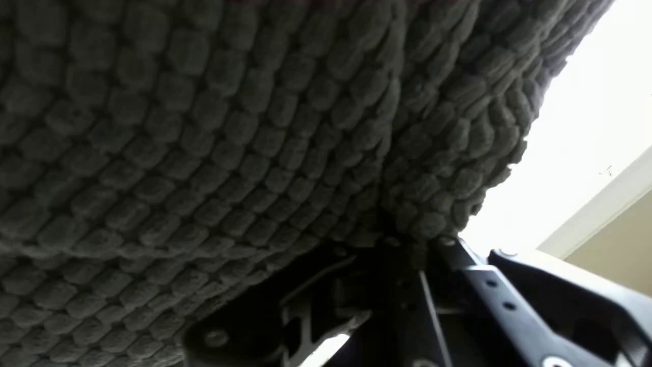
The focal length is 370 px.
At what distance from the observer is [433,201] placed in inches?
4.80

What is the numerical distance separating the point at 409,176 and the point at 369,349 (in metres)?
0.06

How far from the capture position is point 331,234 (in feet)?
0.43

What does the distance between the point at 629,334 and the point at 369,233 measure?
7.4 cm

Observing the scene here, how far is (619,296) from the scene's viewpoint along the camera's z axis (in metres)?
0.10

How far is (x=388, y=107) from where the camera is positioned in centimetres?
10.3

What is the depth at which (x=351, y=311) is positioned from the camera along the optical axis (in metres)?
0.12

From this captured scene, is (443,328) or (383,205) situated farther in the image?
(383,205)

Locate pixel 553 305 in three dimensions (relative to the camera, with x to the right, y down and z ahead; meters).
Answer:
(0.064, 0.034, 0.106)

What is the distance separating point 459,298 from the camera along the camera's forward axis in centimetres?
10.2

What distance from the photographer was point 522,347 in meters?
0.07

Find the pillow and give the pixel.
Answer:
(218, 142)

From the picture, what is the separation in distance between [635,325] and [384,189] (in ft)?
0.24

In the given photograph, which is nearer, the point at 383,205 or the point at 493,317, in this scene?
the point at 493,317

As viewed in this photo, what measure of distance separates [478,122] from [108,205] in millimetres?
108

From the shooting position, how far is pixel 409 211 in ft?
0.40

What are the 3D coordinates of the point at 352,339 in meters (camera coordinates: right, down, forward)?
(0.006, 0.036, 0.088)
